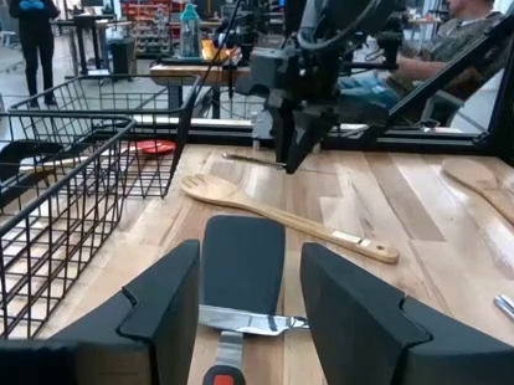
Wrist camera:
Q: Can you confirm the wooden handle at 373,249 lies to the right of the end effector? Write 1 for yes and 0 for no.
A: 1
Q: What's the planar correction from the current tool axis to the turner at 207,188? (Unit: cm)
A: 2.7 centimetres to the left; 10.5 centimetres down.
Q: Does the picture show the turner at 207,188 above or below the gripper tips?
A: Above.
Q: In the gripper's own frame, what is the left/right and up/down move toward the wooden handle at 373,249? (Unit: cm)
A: 12.9 centimetres to the right; 11.6 centimetres down.
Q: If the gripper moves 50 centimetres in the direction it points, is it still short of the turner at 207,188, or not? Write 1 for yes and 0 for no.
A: 0
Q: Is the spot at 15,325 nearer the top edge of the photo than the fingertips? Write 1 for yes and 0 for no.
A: 0.
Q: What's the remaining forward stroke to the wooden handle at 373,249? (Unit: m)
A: ~0.234 metres.
